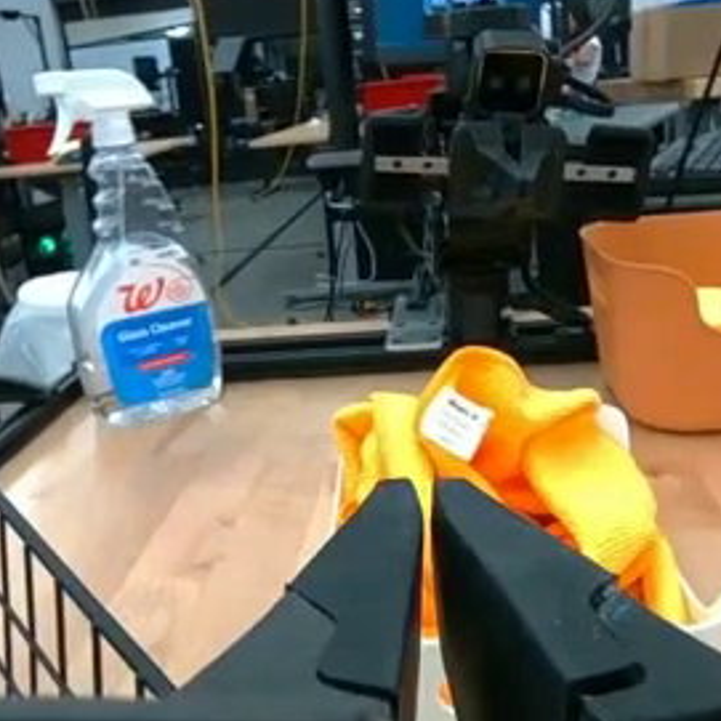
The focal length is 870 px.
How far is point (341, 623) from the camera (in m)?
0.069
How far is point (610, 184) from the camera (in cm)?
58.8
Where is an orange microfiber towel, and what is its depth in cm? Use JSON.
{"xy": [501, 432], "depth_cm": 33.4}
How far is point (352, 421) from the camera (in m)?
0.380
